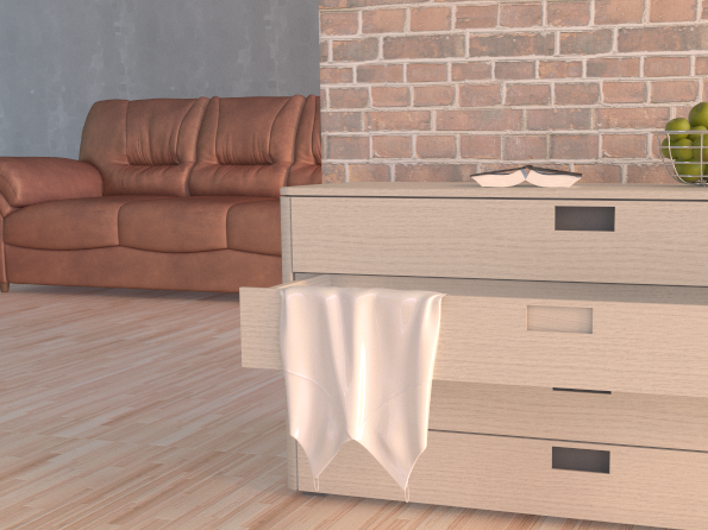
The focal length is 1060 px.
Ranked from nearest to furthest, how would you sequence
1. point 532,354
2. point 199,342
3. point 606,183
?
point 532,354, point 606,183, point 199,342

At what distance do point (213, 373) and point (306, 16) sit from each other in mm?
3606

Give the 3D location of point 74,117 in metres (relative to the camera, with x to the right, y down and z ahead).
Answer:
(-1.81, -0.96, 7.10)

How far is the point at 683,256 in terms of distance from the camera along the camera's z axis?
5.73 feet

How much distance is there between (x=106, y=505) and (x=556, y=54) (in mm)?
1305

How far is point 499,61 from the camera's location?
7.53 ft

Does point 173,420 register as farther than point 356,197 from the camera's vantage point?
Yes

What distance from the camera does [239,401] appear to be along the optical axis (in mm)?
2927

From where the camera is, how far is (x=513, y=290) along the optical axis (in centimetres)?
201

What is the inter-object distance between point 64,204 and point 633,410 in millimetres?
3811

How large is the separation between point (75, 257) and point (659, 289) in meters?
3.70

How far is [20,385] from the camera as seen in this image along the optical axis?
319 cm

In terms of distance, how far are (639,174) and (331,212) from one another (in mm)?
688

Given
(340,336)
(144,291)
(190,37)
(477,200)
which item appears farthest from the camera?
(190,37)

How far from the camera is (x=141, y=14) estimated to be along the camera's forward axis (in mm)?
6832

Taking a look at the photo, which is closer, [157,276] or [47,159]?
[157,276]

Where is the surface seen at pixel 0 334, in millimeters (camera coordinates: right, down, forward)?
(-1321, 264, 4093)

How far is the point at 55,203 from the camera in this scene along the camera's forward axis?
5137 mm

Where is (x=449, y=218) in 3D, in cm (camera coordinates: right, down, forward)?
(17, -8, 190)

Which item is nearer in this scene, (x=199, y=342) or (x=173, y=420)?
(x=173, y=420)

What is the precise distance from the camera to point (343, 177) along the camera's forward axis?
2.46m

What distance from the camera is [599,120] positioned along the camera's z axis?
2.23 m

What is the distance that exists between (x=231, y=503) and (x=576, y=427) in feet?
2.28
